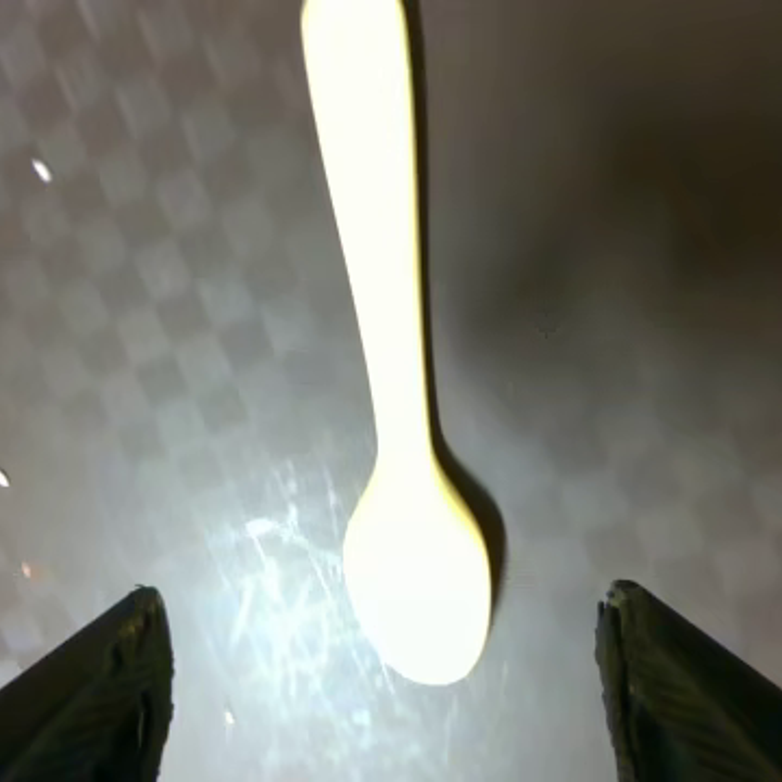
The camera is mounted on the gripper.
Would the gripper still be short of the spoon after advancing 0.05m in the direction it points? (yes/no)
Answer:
Yes.
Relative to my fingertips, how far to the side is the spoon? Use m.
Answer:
Right: 0.010m.
